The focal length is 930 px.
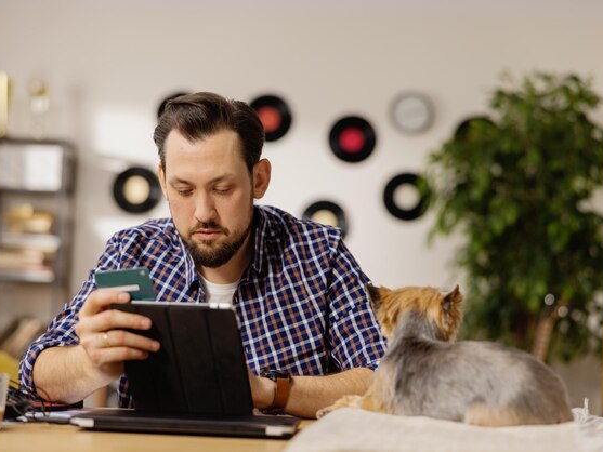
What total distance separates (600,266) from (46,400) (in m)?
4.14

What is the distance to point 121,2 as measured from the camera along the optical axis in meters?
6.40

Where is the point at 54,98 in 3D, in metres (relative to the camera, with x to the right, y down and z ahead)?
(-1.71, -0.88, 6.45)

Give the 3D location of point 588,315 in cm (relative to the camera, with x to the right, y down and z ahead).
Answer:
(164, 51, 535)

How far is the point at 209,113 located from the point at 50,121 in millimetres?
4739

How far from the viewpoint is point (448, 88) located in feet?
20.9

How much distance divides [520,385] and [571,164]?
4.23 metres

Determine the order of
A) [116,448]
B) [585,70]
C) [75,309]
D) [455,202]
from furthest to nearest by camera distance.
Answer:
[585,70]
[455,202]
[75,309]
[116,448]

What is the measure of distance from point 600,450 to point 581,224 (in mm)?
4178

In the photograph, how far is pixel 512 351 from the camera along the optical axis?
1280 millimetres

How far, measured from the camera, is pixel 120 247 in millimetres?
2186

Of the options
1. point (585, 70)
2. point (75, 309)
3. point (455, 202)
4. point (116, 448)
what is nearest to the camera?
point (116, 448)

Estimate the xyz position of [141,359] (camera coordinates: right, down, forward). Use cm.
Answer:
(-25, 21, 148)

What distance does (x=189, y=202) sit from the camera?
197cm

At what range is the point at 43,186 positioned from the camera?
6204mm

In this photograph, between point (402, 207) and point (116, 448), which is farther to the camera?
point (402, 207)

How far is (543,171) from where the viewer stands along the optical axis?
17.3 feet

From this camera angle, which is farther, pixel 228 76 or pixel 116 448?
pixel 228 76

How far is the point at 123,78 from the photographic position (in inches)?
253

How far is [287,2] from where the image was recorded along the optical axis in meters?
6.35

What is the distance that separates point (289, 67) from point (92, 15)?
1415 mm

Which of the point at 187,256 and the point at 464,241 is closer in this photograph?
the point at 187,256

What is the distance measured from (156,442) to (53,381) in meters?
0.55
